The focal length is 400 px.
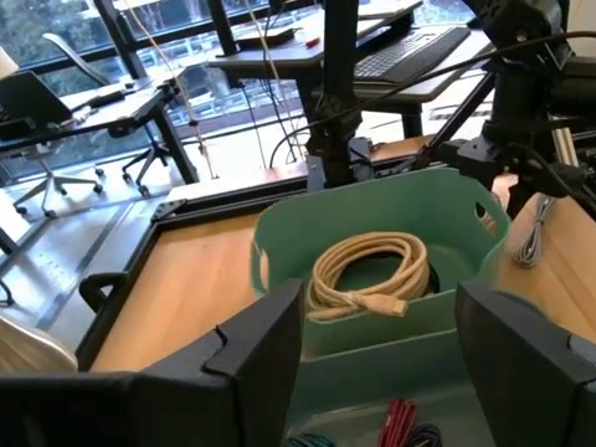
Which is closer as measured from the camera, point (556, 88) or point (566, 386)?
point (566, 386)

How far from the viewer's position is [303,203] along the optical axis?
20.49 inches

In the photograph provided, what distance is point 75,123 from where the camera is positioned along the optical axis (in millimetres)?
2048

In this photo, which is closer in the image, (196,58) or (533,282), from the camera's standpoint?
(533,282)

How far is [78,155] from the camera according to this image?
381.2 cm

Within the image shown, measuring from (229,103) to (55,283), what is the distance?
1.890 meters

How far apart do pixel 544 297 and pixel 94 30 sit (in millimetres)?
3828

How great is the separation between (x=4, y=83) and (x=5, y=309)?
1250mm

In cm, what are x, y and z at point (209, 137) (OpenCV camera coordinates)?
(-74.6, -73.6, 353.8)

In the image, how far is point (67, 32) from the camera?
3336 mm

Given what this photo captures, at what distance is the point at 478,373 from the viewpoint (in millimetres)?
87

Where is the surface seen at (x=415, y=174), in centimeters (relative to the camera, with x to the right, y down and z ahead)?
(15.0, -6.2, 50.0)

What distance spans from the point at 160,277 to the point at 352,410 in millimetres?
422

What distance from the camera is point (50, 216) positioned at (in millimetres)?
3380

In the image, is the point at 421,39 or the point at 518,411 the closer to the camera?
the point at 518,411

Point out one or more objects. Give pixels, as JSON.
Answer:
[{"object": "cream coiled cable", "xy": [361, 279]}]

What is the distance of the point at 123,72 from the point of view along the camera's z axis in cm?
355.8

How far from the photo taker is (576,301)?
43.5cm
